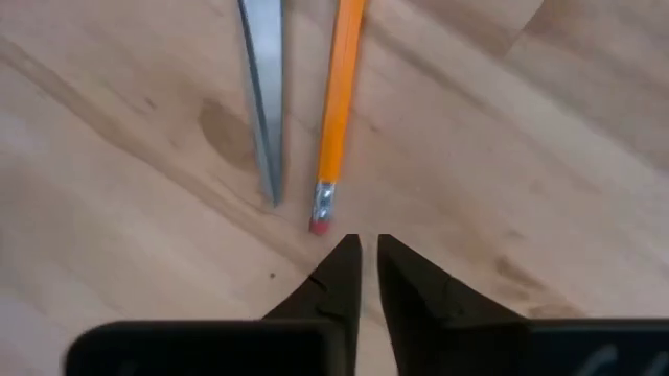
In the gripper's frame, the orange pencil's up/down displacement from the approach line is 3.1 cm up.
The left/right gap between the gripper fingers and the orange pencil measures 1.4 cm to the left.
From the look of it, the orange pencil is 10.6 cm from the camera.
